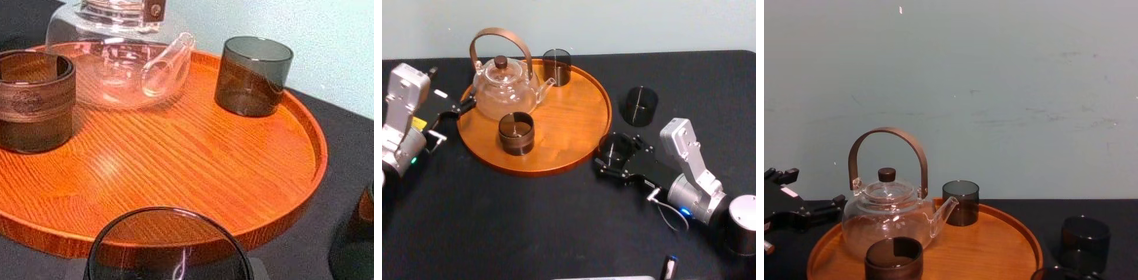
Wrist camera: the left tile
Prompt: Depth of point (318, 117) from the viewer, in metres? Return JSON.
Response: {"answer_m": 0.418}

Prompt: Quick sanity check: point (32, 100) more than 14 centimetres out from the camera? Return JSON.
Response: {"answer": true}

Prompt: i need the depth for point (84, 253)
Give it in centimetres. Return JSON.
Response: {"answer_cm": 21.1}

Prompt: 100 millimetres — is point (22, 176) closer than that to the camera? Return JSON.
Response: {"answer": false}

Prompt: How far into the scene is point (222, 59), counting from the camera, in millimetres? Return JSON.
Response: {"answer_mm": 385}

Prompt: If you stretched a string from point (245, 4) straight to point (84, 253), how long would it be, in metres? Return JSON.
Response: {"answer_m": 0.379}

